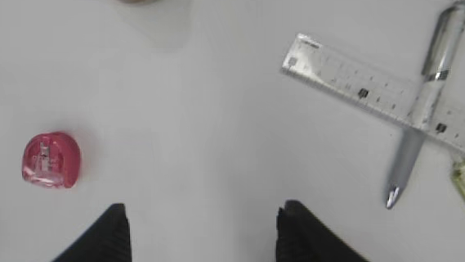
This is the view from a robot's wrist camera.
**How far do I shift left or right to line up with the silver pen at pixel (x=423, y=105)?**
Right 5.5 inches

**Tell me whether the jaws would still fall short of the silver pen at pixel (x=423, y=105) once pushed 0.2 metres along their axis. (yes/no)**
No

